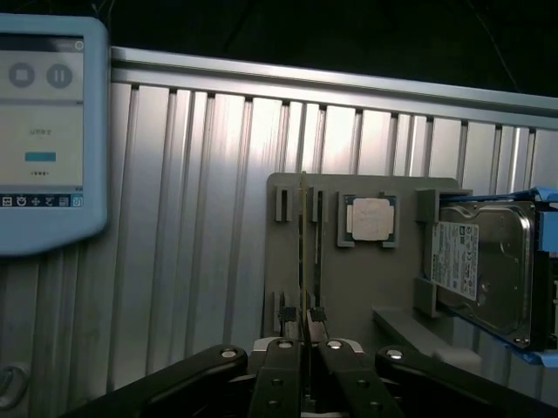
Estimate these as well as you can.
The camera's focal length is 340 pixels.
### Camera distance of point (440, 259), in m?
The camera is 0.323 m from point (440, 259).

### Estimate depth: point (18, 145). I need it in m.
I'd estimate 0.325 m.

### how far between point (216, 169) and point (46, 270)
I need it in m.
I'd say 0.207 m.

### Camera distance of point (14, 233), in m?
Approximately 0.318 m.

